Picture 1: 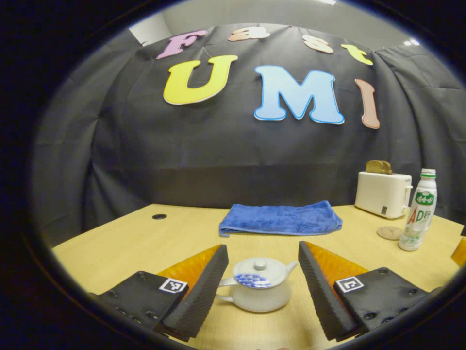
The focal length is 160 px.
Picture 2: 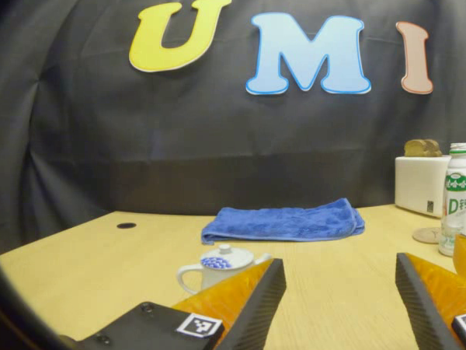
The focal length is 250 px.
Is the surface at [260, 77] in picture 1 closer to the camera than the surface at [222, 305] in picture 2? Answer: no
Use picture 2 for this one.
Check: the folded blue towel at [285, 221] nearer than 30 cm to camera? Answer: no
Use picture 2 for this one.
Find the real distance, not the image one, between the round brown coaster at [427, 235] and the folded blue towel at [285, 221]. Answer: around 31.9 cm
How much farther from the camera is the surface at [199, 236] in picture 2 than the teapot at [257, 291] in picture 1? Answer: 47.3 cm
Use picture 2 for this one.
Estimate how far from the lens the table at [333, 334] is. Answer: around 20.2 cm
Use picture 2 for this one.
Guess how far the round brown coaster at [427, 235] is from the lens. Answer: around 38.0 cm
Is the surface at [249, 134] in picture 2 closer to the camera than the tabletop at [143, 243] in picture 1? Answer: no
